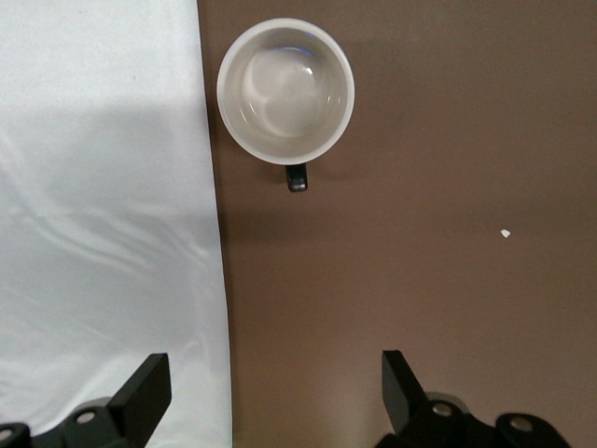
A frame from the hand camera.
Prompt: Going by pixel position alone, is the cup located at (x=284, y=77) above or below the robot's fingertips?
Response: The cup located at (x=284, y=77) appears above the robot's fingertips in the image.

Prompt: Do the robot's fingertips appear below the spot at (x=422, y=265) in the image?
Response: Yes.

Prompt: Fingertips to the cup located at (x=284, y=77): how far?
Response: It measures 9.8 inches.

